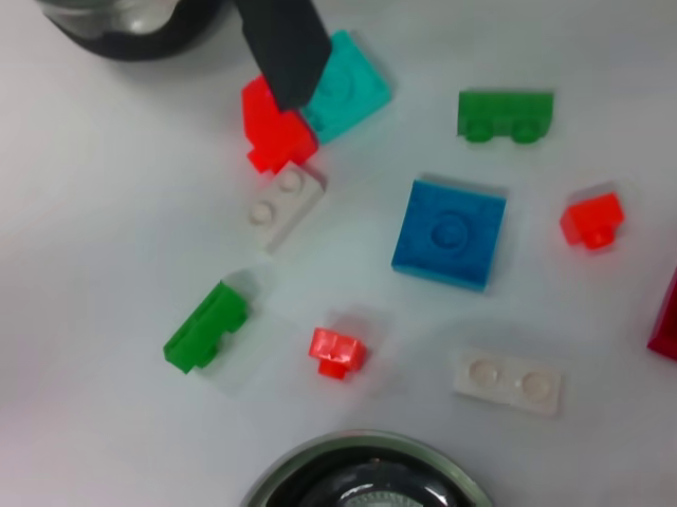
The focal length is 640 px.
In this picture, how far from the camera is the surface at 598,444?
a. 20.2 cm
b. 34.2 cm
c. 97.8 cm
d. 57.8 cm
a
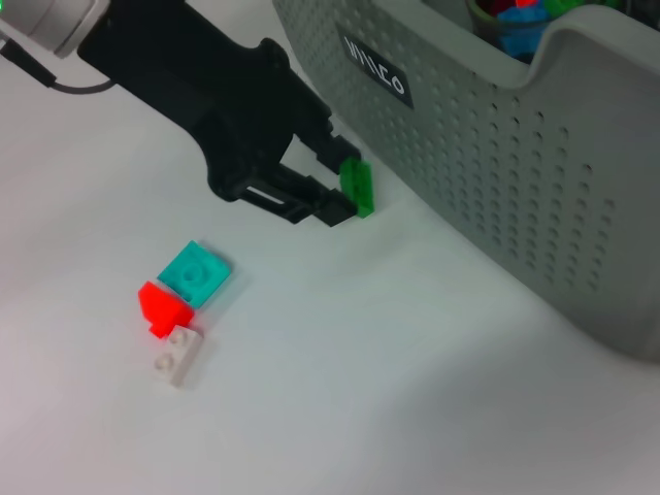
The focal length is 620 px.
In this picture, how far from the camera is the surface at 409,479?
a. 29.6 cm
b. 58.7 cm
a
